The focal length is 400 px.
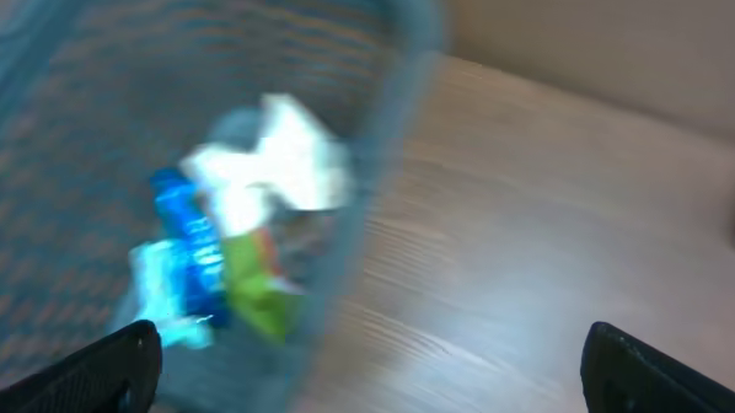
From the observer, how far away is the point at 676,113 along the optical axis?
533 millimetres

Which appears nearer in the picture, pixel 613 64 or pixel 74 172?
pixel 74 172

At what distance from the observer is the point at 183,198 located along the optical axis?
18.11 inches

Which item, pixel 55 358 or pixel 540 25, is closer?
pixel 55 358

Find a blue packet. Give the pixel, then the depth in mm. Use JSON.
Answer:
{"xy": [192, 246], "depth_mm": 446}

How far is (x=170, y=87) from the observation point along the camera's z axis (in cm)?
41.4

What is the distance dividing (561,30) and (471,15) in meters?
0.114

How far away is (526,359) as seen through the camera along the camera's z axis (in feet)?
1.506

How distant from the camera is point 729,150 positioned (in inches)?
20.52

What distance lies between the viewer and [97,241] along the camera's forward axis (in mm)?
412

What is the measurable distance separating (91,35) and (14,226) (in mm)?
173

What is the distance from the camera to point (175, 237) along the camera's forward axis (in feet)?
1.495

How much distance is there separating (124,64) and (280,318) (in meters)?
0.295

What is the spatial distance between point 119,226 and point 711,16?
0.662 m

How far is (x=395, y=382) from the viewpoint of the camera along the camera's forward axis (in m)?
0.459

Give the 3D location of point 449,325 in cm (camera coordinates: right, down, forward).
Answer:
(9.7, 14.0, 47.5)

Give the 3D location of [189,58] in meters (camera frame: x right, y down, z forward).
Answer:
(-0.190, -0.159, 0.422)

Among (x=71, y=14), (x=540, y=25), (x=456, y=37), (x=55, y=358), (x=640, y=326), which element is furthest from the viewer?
(x=456, y=37)
